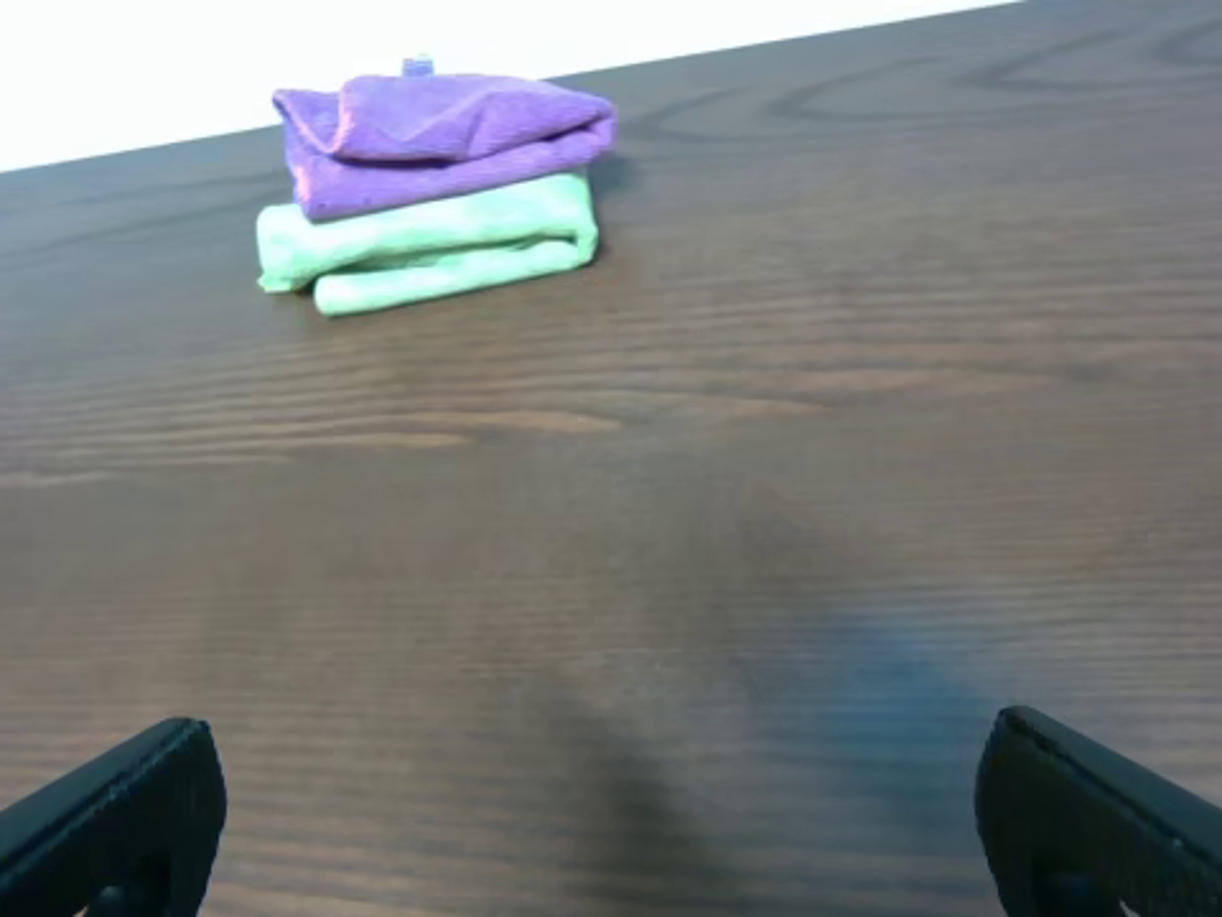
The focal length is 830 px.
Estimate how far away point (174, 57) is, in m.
0.593
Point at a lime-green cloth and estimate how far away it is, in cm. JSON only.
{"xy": [495, 238], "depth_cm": 38.6}
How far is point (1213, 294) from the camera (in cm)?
31.1
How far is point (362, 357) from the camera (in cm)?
37.9
